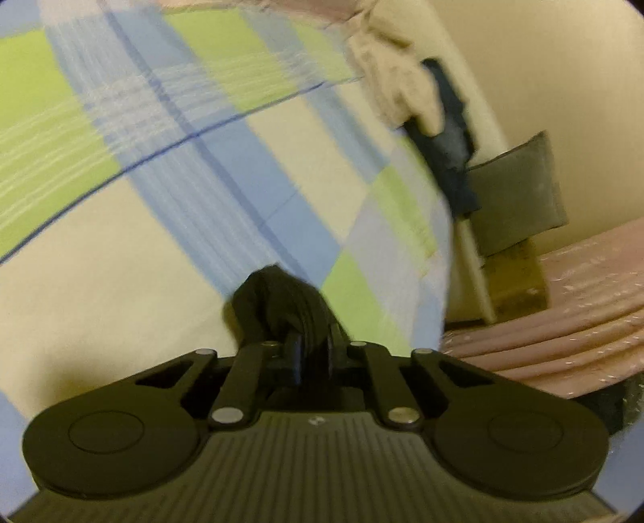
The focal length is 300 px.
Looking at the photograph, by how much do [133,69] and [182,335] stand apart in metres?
0.21

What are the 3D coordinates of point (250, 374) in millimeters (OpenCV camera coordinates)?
(-19, 33, 79)

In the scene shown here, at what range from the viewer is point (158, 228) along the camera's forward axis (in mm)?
172

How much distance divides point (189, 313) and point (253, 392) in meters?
0.12

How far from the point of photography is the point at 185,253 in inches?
7.18

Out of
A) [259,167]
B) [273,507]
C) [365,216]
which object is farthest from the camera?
[365,216]

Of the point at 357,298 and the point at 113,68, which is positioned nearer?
the point at 113,68

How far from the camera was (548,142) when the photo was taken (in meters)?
0.73

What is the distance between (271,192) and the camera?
264 mm

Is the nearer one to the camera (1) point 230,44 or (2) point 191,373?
(2) point 191,373

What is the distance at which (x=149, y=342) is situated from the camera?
0.475ft

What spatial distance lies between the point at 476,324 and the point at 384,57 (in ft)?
3.17

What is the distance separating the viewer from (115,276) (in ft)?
0.46

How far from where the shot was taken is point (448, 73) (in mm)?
769

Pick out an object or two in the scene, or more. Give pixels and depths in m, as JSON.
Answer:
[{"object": "grey cushion", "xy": [519, 193], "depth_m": 0.836}, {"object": "checked bedsheet", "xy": [121, 209], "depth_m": 0.154}, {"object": "black garment", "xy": [278, 298], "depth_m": 0.160}]

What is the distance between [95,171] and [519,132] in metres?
1.28

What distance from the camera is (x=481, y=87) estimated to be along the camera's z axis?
34.64 inches

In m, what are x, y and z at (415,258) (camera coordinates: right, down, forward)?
(0.159, 0.004, 0.467)
